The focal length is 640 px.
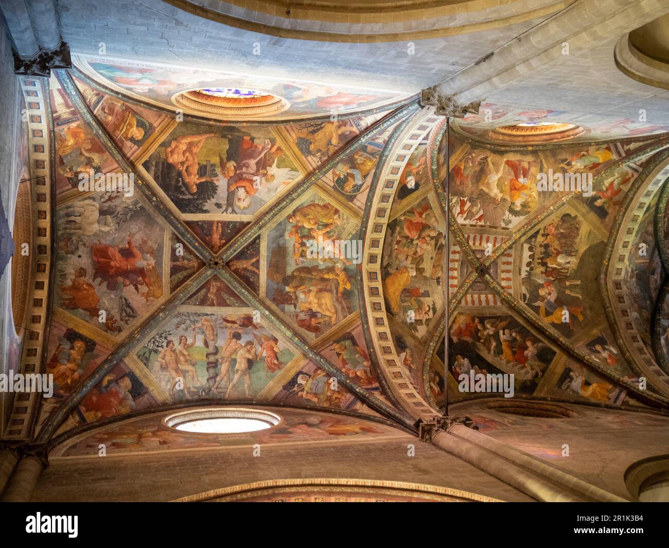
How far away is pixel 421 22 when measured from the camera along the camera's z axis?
285 inches

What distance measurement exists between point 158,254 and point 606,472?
827 centimetres

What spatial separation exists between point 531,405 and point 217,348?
668 cm

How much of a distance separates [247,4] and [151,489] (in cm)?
580

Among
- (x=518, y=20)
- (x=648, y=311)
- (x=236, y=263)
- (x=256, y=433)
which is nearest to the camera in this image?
(x=518, y=20)

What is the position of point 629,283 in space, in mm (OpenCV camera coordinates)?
(6741, 218, 14672)

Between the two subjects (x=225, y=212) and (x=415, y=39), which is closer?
(x=415, y=39)

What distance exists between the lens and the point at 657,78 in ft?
26.8

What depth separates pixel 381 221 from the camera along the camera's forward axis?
497 inches

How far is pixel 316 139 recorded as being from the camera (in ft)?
37.5

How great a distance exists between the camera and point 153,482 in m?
8.13

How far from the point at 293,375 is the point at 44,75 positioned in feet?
22.9

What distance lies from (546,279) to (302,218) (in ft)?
18.9

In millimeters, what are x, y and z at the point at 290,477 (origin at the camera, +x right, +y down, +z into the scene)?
(-570, 2636, 8305)

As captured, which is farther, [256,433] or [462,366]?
[462,366]

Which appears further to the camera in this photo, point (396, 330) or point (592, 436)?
point (396, 330)

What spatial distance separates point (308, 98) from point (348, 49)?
271 centimetres

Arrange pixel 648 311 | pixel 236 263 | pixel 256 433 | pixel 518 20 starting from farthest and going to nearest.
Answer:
pixel 648 311, pixel 236 263, pixel 256 433, pixel 518 20

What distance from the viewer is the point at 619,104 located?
8781 millimetres

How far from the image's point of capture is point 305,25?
7223 mm

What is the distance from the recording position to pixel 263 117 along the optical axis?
11156 mm

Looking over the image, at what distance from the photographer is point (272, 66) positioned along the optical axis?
7.89 meters

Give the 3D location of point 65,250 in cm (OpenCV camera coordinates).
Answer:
(-477, -42, 1136)
